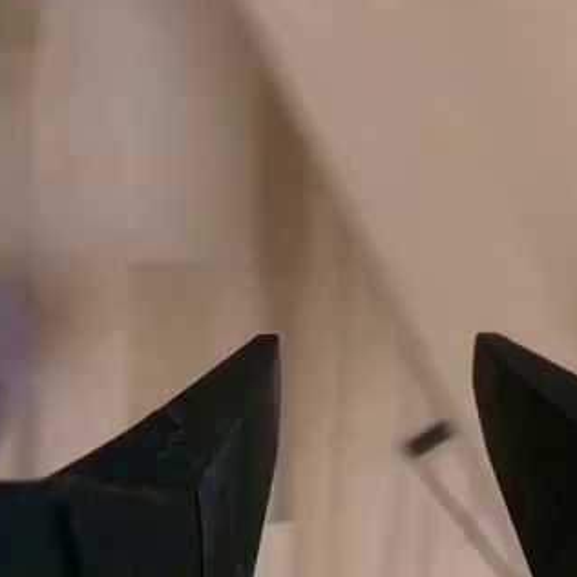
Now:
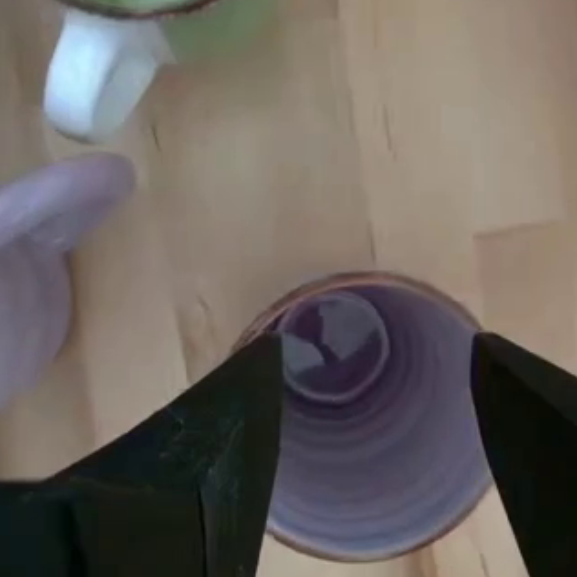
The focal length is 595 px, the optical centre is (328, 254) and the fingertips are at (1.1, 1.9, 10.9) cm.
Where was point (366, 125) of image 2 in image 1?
[41, 147]
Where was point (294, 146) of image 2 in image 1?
out of view
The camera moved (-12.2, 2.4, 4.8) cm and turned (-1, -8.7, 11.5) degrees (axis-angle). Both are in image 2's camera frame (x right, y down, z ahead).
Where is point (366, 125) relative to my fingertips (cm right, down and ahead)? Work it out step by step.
Match in image 1: (41, 147)
Lens distortion: small
Without the rotation = (41, 147) rotated by (1, 8.7, -11.5) degrees = (129, 190)
Shift in x = 129 − 366 = -237 px
Pixels from centre = 129 − 328 = -199 px
Depth = (focal length × move right − pixels from centre × move ahead) ÷ shift = (595 × (-12.2) − (-199) × 4.8) ÷ (-237) = (-7259 − (-955.2)) ÷ (-237) = -6303.8 ÷ (-237) = 26.6 cm
Right of the camera = (x − centre x) × depth ÷ focal length = (366 − 328) × 26.6 ÷ 595 = 1.7 cm
Down from the camera = (y − centre y) × depth ÷ focal length = (125 − 254) × 26.6 ÷ 595 = -5.8 cm
Offset = (right, down, depth) − fingertips = (1.7, -5.8, 26.6) − (1.1, 1.9, 10.9) = (0.6, -7.7, 15.7) cm
Would closing now pinch that exact spot? no
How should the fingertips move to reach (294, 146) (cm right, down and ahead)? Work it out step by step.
Match in image 1: out of view, so can't triangulate
Estimated depth ≈ 26.1 cm
Right of the camera = (x − centre x) × depth ÷ focal length = (294 − 328) × 26.1 ÷ 595 = -1.5 cm
Down from the camera = (y − centre y) × depth ÷ focal length = (146 − 254) × 26.1 ÷ 595 = -4.7 cm
Offset = (right, down, depth) − fingertips = (-1.5, -4.7, 26.1) − (1.1, 1.9, 10.9) = (-2.6, -6.6, 15.2) cm
Would closing now pinch that exact spot? no
